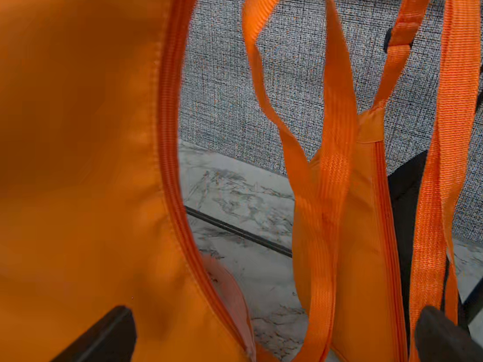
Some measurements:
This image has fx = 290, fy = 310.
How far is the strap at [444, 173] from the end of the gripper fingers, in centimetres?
17.9 cm.

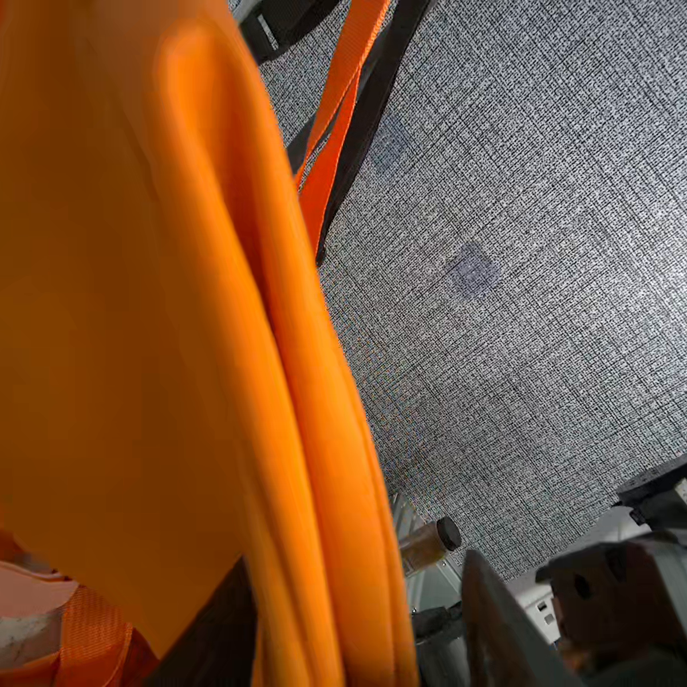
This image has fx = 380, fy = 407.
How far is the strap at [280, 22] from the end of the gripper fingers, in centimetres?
26.9 cm.

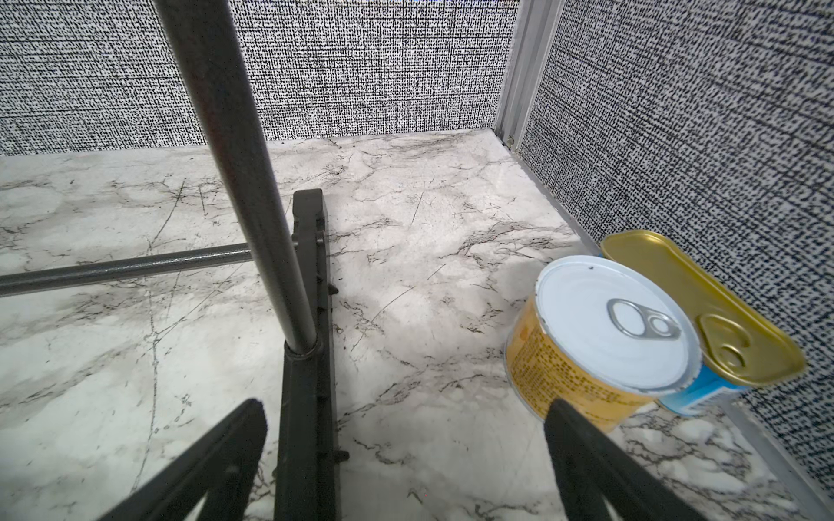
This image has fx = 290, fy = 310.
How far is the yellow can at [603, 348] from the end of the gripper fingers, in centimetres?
10.1 cm.

